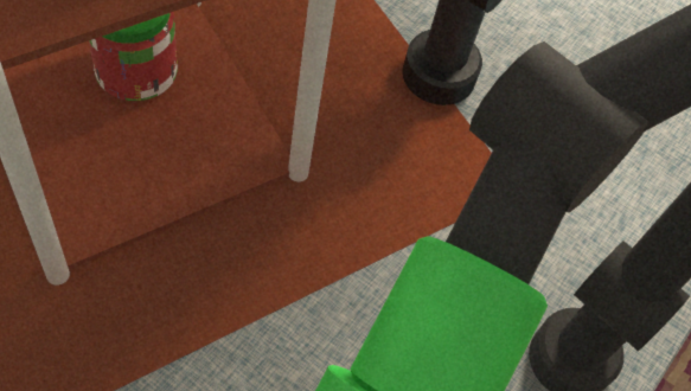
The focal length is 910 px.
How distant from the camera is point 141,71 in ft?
2.586

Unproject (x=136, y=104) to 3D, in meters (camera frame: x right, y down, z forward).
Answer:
(-0.191, -0.083, 0.828)

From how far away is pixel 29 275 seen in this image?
2.428 feet

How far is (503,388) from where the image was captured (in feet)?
1.267

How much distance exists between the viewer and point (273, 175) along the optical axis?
2.646ft

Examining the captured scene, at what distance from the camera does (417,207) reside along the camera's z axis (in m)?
0.816

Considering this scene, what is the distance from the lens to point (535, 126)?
387 mm

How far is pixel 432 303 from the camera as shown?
376 millimetres

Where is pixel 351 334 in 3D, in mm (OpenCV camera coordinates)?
(5, 114, 749)

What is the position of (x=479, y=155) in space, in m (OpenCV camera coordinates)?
(0.124, -0.037, 0.853)

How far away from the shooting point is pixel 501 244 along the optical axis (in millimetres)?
385

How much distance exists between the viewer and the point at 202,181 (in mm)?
795

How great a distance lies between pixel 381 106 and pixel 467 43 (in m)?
0.103
